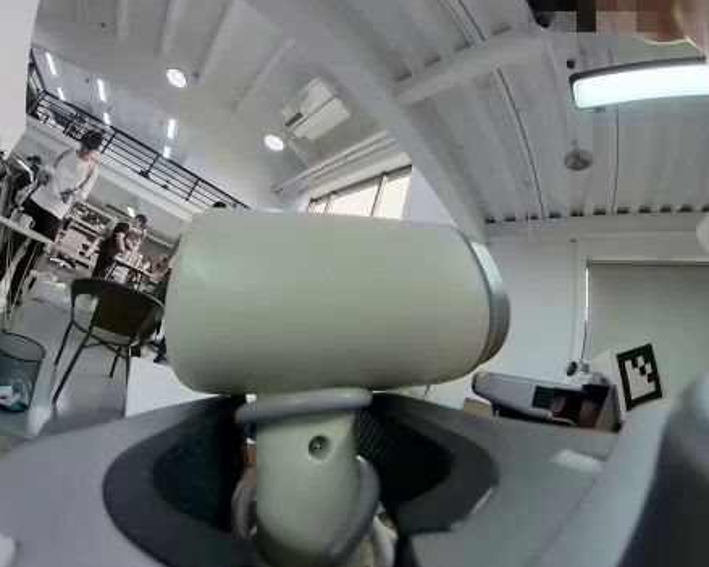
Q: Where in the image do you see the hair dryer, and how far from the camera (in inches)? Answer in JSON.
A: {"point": [323, 302], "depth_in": 2.7}
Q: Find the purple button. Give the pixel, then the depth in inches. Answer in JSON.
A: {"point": null, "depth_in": null}
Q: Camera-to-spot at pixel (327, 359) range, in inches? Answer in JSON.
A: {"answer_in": 2.8}
